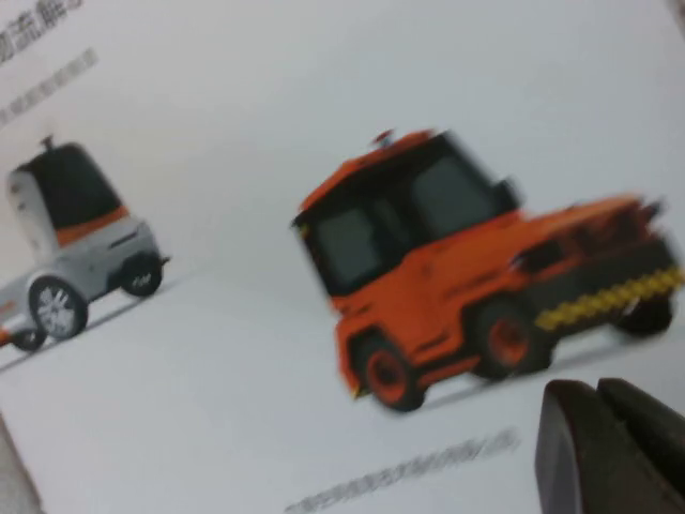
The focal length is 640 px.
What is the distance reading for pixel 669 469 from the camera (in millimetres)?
86

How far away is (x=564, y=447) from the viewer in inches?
3.81

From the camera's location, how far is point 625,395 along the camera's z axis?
0.102 m

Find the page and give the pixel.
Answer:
(322, 214)

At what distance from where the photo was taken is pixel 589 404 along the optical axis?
99 millimetres

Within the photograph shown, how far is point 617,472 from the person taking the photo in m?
0.080

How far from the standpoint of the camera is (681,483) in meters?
0.084
